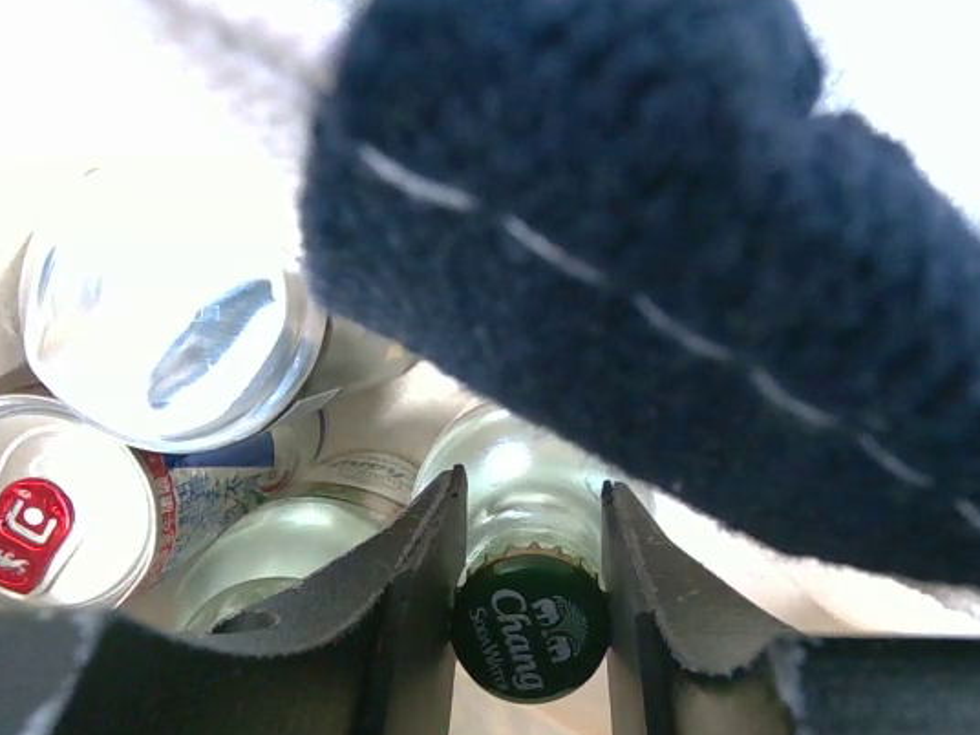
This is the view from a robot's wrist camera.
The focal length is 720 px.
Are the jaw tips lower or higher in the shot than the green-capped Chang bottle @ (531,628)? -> In the shot, the jaw tips appear higher than the green-capped Chang bottle @ (531,628).
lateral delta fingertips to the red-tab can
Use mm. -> Something like 94 mm left.
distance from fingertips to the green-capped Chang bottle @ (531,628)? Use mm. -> approx 37 mm
